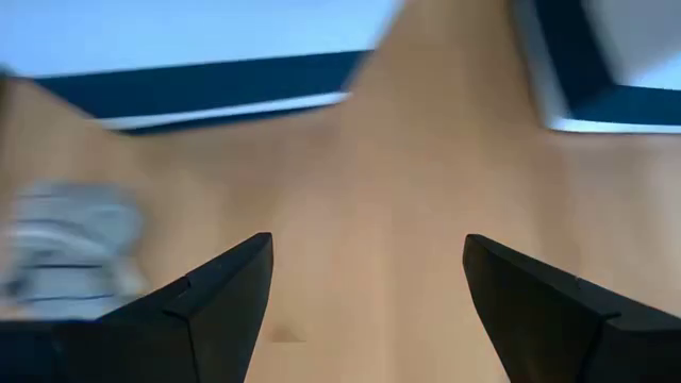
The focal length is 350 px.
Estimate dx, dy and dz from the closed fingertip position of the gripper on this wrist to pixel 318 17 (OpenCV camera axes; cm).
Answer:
(-2.3, -12.0, 9.0)

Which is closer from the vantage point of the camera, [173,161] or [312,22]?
[312,22]

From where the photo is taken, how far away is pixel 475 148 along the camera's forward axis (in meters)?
0.352

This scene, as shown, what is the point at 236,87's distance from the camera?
26.6cm

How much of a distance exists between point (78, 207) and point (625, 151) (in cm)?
53.9

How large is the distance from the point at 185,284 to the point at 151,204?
0.262m

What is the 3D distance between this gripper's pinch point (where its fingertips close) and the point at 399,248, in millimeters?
208

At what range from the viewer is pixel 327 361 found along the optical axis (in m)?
0.276

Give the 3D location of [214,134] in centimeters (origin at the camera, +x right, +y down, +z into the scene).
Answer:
(-11.7, -5.4, 32.1)

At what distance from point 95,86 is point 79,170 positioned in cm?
10.8

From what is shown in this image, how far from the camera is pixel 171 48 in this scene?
0.661 feet

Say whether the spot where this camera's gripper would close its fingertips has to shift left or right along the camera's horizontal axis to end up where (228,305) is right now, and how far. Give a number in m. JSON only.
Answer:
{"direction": "left", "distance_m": 0.033}

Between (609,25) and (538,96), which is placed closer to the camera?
(609,25)

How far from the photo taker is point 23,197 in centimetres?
28.2

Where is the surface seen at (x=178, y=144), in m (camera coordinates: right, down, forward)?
(-0.148, -0.045, 0.314)

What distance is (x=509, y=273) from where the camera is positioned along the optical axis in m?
0.082

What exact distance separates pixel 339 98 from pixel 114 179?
8.43 inches

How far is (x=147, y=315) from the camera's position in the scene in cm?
5.6

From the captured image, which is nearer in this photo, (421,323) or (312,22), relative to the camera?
(312,22)

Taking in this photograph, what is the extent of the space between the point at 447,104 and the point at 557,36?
0.114 metres

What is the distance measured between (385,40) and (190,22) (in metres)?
0.248

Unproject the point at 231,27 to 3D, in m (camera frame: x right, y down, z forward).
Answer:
(-0.062, -0.094, 0.194)

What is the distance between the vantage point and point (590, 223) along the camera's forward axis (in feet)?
1.123

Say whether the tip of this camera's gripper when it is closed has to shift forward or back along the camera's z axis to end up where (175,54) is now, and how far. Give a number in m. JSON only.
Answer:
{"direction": "forward", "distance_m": 0.099}

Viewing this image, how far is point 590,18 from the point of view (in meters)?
0.279
